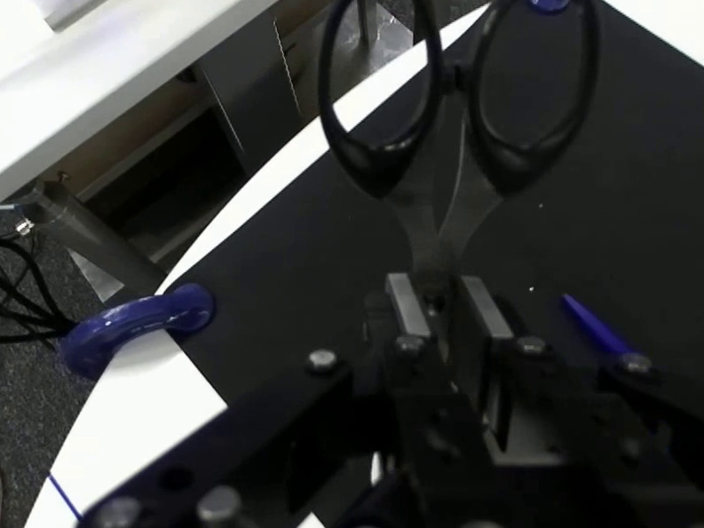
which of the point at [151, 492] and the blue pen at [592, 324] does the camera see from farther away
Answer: Farther: the blue pen at [592, 324]
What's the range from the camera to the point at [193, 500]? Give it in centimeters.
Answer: Depth: 8.5 centimeters.
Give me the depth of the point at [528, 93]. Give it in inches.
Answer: Close to 16.2 inches.
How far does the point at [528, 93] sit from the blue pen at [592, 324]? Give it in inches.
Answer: Somewhere around 6.3 inches.
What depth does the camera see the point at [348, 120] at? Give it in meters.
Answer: The depth is 0.417 meters.
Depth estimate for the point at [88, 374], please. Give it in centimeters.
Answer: The point at [88, 374] sits about 38.6 centimeters away.
